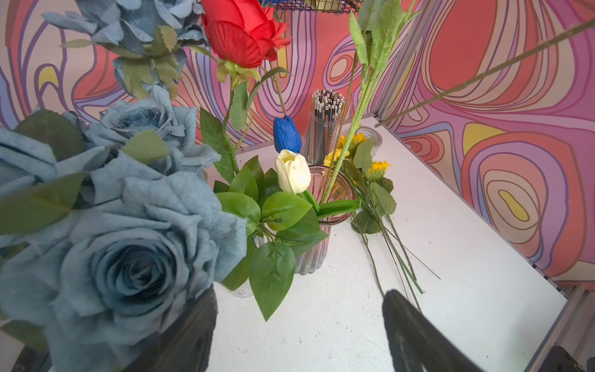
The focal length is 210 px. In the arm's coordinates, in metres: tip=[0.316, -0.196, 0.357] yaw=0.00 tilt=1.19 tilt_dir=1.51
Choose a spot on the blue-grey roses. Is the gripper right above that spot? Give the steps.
Blue-grey roses: pixel (135, 267)
Spot straight below the gripper: (267, 355)
Offset right in the picture ≈ -0.069 m
Offset up in the picture ≈ 0.007 m
Picture right, in the arm's axes = (cos(yaw), sin(yaw)) = (cos(0.00), sin(0.00)) = (1.000, 0.000)
Picture up, in the arm's axes = (-sin(yaw), cos(yaw)) = (0.000, 1.000)
Move = offset right × picture right + offset up × picture up = -0.069 × (1.000, 0.000) + 0.007 × (0.000, 1.000) = (-0.069, 0.007) m
Target = tip + move = (0.316, -0.196) + (-0.069, 0.007) = (0.247, -0.189) m
Distance to move = √((-0.069)² + 0.007²) = 0.069 m
Lined up (within 0.02 m)? 0.069 ≥ 0.02, so no
